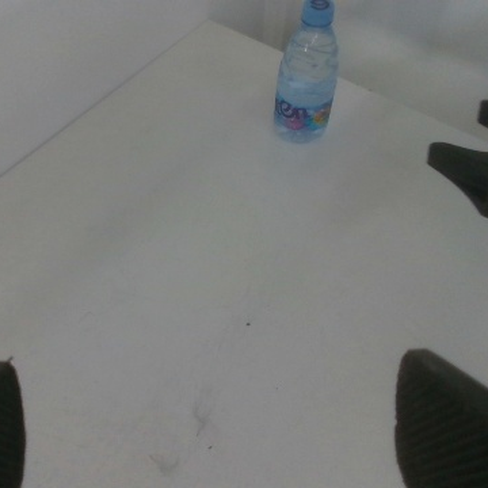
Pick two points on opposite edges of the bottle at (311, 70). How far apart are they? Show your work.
Real span ≈ 6.1 cm
Opposite edges: (280, 67), (337, 74)
Span in pixels = √((337 − 280)² + (74 − 67)²) = 57 px
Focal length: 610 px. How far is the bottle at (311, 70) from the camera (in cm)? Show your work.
Distance from the camera = focal length × real span / span in pixels = 610 × 6.1 / 57 = 65.3 cm
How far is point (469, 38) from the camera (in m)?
0.813
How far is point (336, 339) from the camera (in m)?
0.582
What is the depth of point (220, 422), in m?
0.542
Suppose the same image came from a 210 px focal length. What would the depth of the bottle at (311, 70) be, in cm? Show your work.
Distance from the camera = focal length × real span / span in pixels = 210 × 6.1 / 57 = 22.5 cm
